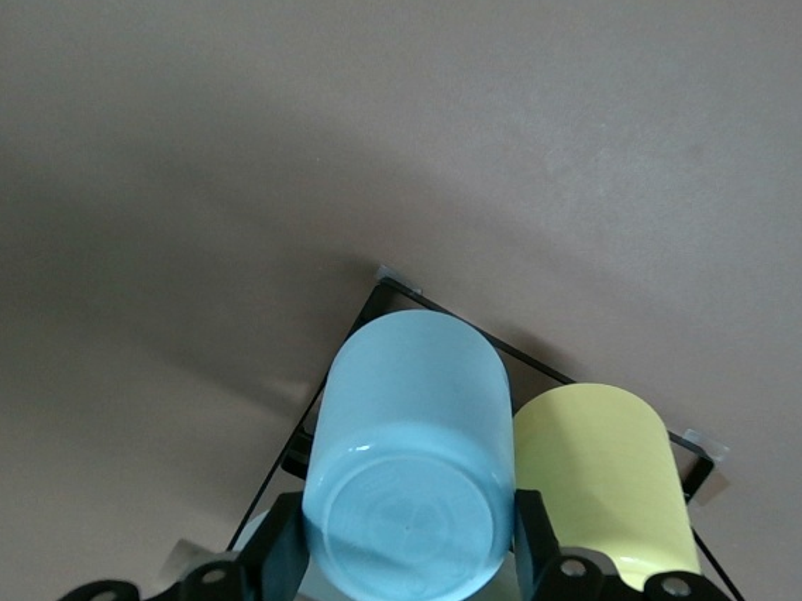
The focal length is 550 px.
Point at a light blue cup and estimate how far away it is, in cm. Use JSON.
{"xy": [409, 480], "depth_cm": 14.2}
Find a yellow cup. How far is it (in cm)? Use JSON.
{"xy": [603, 480], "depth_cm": 20.1}
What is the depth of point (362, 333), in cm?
20.6
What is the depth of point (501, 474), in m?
0.15
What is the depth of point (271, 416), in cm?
32.7
